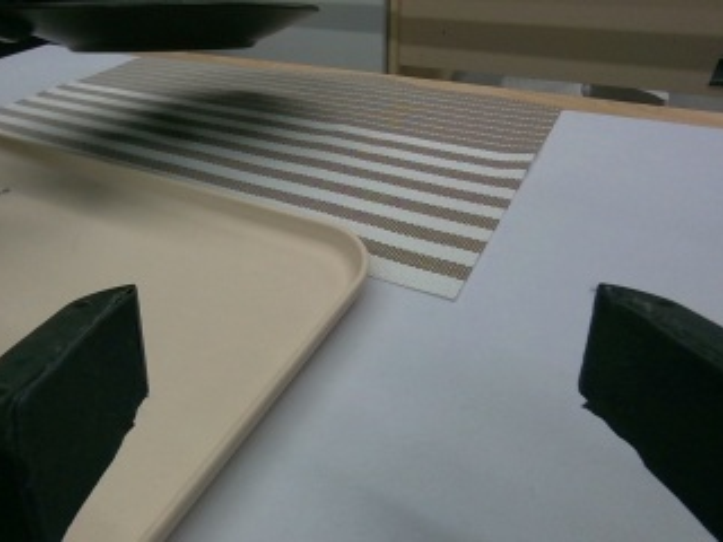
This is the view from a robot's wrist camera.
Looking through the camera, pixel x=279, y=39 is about 1558 mm away.
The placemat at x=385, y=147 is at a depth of 334 mm.
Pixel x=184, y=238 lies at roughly 248 mm from the camera.
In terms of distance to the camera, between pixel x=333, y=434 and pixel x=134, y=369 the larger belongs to pixel x=333, y=434.
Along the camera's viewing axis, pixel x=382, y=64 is 1461 mm out.
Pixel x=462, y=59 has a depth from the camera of 1389 mm.
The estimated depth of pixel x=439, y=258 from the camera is 237 mm.
